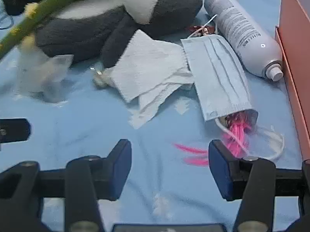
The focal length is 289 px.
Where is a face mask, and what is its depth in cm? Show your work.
Position in the image: (217, 74)
Opposite edges: (196, 89), (245, 74)
Apparent size = sqrt((245 - 196)**2 + (89 - 74)**2) = 51 px
Real size ~ 6.5 cm
Distance = focal length * real size / apparent size = 289 * 6.5 / 51 = 36.8 cm
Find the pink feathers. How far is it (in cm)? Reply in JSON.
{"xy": [236, 130], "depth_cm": 31.1}
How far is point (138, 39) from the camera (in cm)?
41.9
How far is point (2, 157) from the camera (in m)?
0.32
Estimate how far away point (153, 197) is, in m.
0.27
